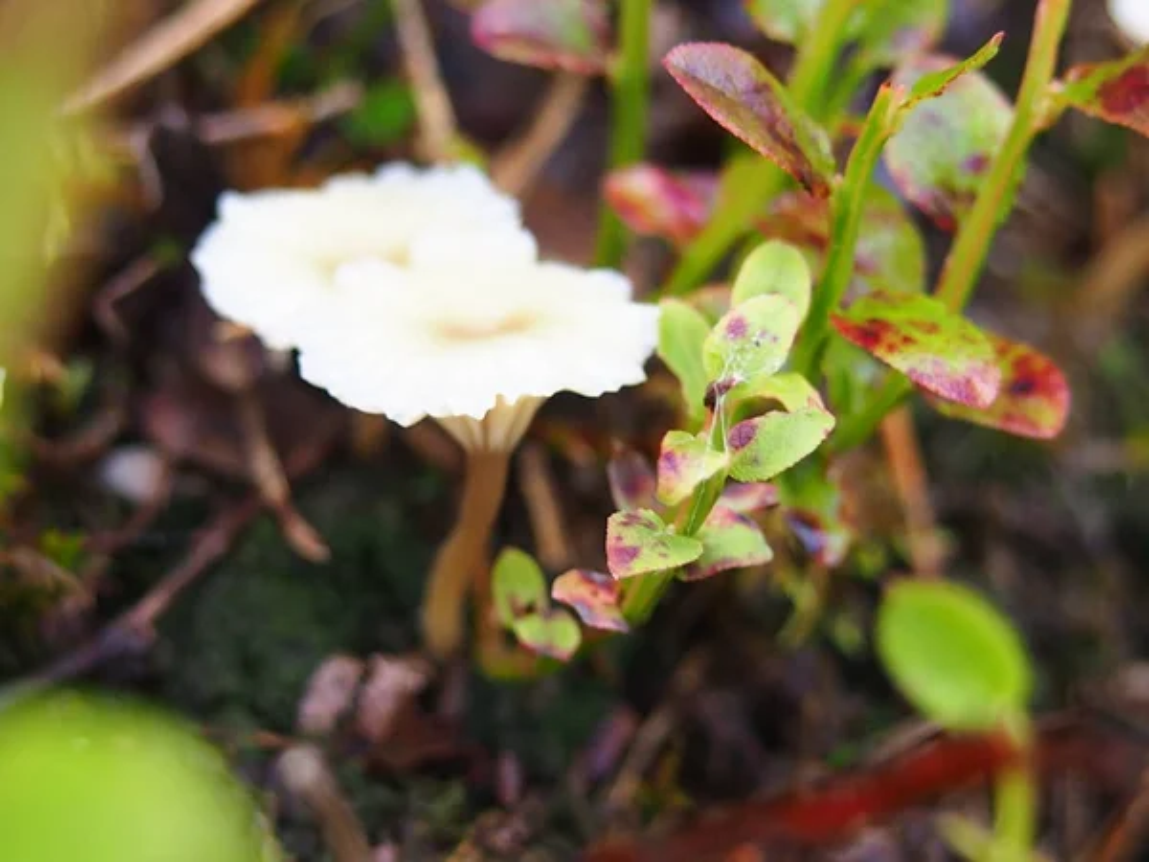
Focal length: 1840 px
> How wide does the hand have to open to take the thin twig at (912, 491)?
0.002 m
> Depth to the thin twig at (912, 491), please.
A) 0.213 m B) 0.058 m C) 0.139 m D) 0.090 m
C
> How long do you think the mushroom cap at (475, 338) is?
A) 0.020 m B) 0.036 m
A
